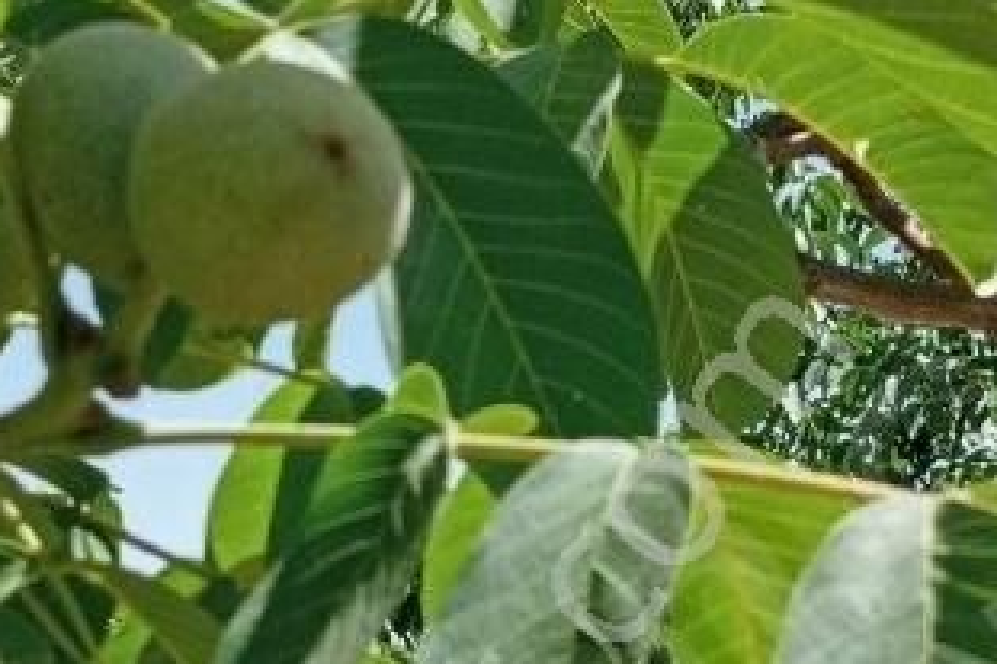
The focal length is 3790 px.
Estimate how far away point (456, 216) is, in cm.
62.0
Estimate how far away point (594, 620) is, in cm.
55.6
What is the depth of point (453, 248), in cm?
62.0
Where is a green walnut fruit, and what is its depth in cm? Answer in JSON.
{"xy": [267, 194], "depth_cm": 55.5}
